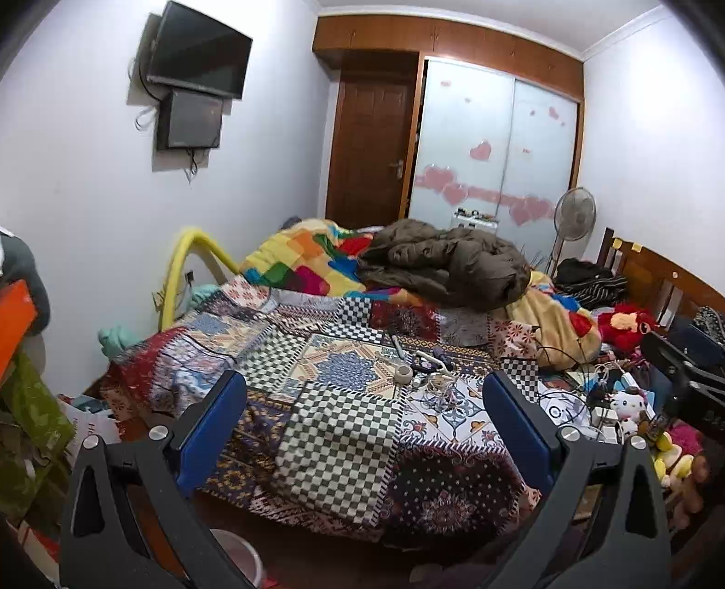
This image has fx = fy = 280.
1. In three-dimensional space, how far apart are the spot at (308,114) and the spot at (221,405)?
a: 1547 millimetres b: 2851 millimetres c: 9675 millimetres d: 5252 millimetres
b
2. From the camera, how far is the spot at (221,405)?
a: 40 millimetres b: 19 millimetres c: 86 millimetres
c
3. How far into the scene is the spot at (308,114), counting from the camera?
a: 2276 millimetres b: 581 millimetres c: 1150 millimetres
a
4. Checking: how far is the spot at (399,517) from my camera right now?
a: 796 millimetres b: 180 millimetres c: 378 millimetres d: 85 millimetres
c
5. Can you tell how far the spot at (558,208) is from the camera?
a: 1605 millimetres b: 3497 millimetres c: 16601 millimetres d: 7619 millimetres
a
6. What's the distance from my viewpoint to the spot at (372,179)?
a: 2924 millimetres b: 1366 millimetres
a
